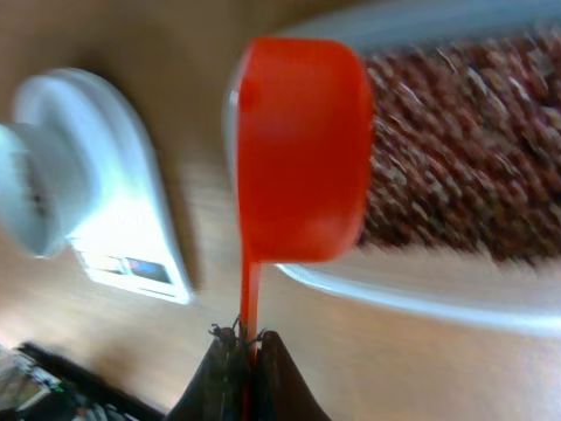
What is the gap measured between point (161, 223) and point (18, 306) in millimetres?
549

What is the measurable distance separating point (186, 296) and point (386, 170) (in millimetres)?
243

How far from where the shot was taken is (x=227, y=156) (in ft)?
0.949

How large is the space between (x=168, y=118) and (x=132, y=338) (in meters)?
0.311

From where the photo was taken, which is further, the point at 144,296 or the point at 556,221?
the point at 144,296

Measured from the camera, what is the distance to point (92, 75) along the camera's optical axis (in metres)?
0.315

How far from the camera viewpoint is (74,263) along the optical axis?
19.31 inches

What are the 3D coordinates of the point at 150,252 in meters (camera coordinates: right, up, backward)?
(-0.123, -0.039, -0.351)

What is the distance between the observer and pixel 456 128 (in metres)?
0.164

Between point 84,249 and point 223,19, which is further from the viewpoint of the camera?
point 84,249

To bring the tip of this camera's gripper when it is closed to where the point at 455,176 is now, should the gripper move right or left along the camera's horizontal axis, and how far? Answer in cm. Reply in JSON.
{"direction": "right", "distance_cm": 8.3}

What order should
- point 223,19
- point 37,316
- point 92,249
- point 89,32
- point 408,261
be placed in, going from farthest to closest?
1. point 37,316
2. point 92,249
3. point 89,32
4. point 223,19
5. point 408,261

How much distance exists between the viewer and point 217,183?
304mm

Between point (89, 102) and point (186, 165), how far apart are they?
0.300 feet

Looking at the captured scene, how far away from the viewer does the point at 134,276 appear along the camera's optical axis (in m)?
0.388

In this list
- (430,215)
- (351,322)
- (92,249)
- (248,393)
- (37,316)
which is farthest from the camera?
(37,316)

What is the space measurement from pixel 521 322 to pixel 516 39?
0.504ft

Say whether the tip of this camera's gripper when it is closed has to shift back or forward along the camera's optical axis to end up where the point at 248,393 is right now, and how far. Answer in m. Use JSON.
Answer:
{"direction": "back", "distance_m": 0.020}

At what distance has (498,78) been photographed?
0.150 meters

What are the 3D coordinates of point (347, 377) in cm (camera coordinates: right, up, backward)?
(5.3, -13.3, -30.7)

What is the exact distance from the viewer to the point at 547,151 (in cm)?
14.9

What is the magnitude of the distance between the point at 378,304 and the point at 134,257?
0.236 m

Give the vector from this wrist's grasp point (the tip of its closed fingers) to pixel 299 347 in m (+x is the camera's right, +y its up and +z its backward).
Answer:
(0.022, -0.082, -0.228)

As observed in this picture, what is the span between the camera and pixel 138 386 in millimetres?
520

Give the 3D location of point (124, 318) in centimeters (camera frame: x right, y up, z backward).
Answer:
(-19.9, -13.8, -47.0)

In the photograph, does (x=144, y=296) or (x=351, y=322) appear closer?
(x=351, y=322)

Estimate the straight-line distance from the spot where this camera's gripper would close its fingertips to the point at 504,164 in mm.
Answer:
128
